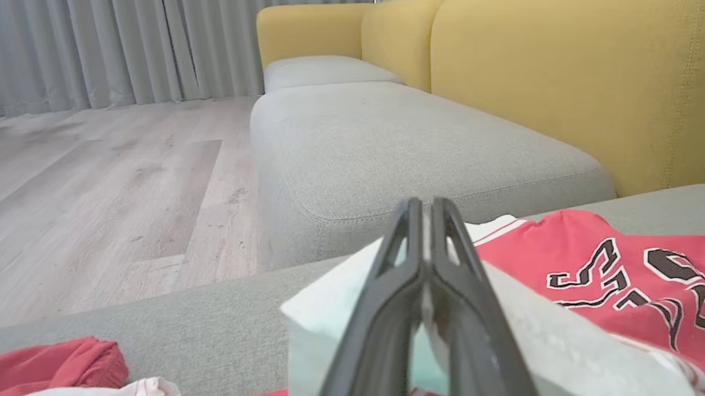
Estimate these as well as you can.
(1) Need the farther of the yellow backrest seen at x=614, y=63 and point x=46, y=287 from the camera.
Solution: point x=46, y=287
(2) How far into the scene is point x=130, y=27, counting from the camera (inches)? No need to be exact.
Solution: roughly 125 inches
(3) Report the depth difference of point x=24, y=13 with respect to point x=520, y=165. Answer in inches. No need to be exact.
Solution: roughly 94 inches
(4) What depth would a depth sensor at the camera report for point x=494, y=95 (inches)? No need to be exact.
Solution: roughly 44 inches
